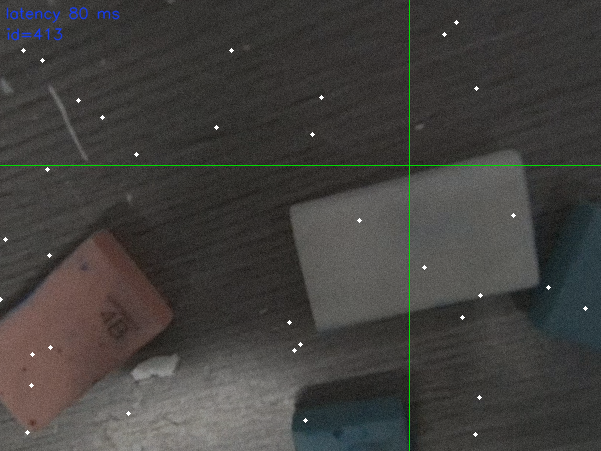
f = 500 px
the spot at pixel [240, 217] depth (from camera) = 10.9 cm
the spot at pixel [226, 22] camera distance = 10.2 cm
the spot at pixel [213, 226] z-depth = 11.0 cm
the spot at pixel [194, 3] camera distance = 10.1 cm
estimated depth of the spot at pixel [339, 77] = 10.2 cm
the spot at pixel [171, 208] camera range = 11.0 cm
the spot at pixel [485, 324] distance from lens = 11.0 cm
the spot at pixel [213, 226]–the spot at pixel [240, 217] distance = 0.6 cm
